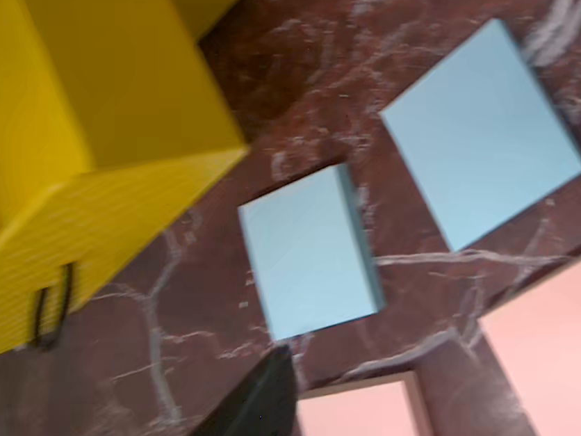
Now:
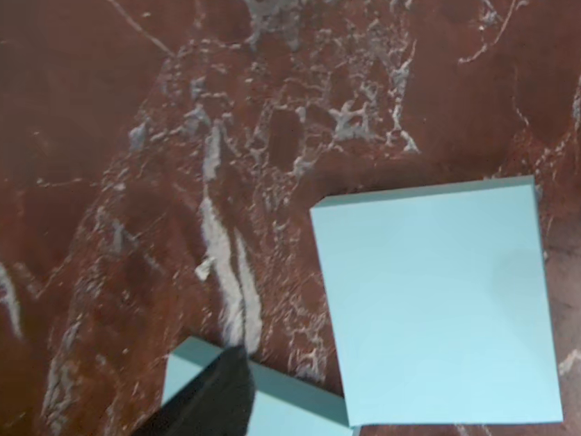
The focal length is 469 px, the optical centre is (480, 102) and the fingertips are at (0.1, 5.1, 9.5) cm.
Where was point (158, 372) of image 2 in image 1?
[459, 27]
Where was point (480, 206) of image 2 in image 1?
out of view
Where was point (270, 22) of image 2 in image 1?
out of view
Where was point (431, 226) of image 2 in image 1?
out of view
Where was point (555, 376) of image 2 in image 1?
out of view
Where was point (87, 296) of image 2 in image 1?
out of view
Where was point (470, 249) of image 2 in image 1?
out of view
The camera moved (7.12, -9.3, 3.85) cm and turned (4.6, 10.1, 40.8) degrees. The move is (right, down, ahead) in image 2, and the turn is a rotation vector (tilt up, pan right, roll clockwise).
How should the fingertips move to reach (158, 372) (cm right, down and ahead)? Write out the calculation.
Same point in image 1: (459, 27)
Lens distortion: small, but non-square pixels can throw off triangulation
Estimated depth ~ 19.6 cm
Right of the camera ~ -13.5 cm
Down from the camera ~ 10.5 cm
From the fingertips = (right, down, depth) - fingertips = (-13.5, 10.5, 19.6) - (0.1, 5.1, 9.5) = (-13.6, 5.4, 10.1) cm
Would closing now pinch that exact spot? no
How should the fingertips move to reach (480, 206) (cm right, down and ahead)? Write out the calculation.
Same point in image 1: out of view, so can't triangulate
Estimated depth ~ 15.3 cm
Right of the camera ~ 0.0 cm
Down from the camera ~ 3.1 cm
From the fingertips = (right, down, depth) - fingertips = (0.0, 3.1, 15.3) - (0.1, 5.1, 9.5) = (-0.1, -2.0, 5.8) cm
Would closing now pinch that exact spot? no
